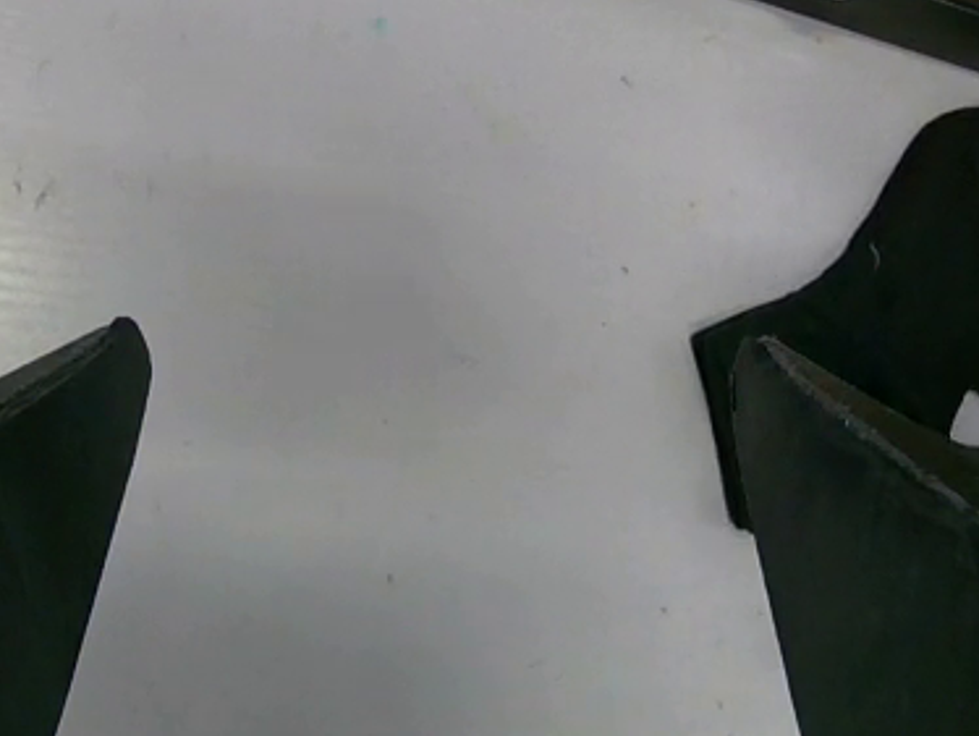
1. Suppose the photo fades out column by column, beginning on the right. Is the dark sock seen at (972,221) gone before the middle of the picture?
yes
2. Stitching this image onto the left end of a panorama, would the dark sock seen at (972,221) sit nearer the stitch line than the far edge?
yes
